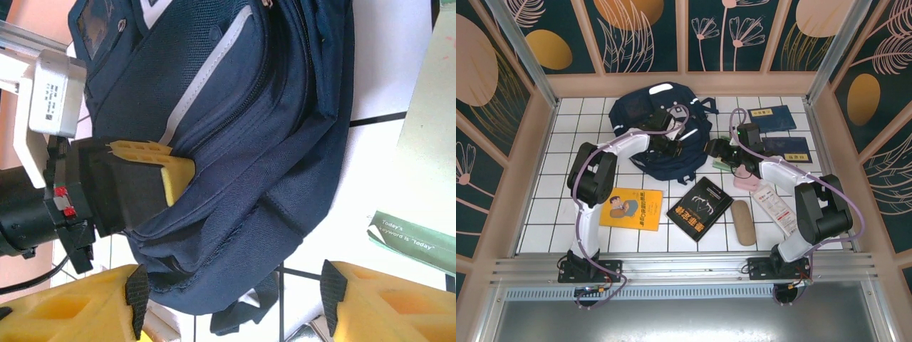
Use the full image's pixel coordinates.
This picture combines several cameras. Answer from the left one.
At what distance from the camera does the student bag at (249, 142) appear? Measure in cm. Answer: The range from the camera to the student bag at (249, 142) is 18.4 cm.
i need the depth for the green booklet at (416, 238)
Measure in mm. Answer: The range from the camera to the green booklet at (416, 238) is 136 mm.
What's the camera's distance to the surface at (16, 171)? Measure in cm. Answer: The surface at (16, 171) appears at a camera distance of 19.2 cm.
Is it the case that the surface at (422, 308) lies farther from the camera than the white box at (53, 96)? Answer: no
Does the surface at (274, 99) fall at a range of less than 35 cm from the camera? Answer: yes
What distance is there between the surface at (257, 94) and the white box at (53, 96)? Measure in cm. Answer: A straight line from the surface at (257, 94) to the white box at (53, 96) would be 11.7 cm long.
